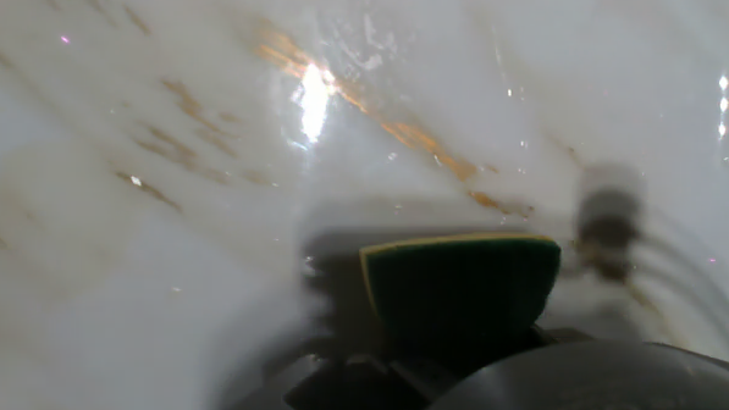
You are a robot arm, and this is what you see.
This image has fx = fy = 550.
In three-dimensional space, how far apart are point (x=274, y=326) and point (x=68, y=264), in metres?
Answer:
0.084 m
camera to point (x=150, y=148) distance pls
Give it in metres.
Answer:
0.217 m
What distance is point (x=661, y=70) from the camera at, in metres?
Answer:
0.223 m
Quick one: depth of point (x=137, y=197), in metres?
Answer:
0.218 m
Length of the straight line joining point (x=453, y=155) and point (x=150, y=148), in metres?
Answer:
0.120 m
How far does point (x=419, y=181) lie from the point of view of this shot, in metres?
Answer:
0.223 m
